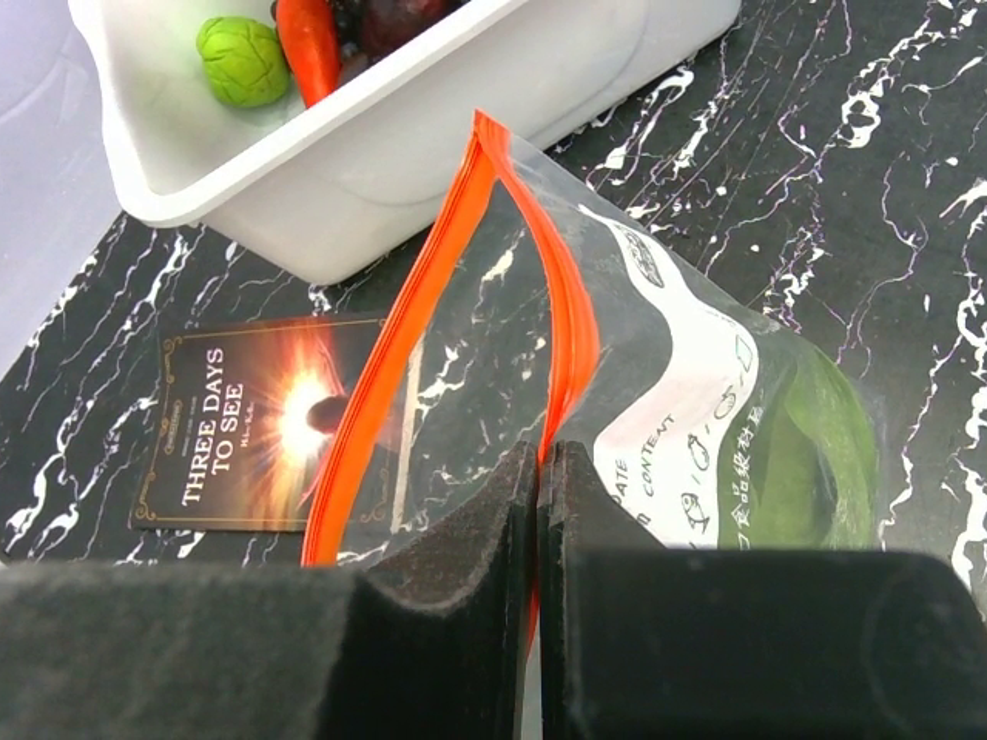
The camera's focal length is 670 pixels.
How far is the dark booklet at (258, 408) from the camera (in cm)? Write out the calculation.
True size ~ 14.4 cm
Edge pixels: (238, 529), (274, 320)
Size in pixels = sqrt((274 - 238)**2 + (529 - 320)**2) = 212 px
Distance = focal length * true size / size in pixels = 670 * 14.4 / 212 = 45.5 cm
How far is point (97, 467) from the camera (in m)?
0.499
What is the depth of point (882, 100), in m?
0.423
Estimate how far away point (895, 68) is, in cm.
42.9
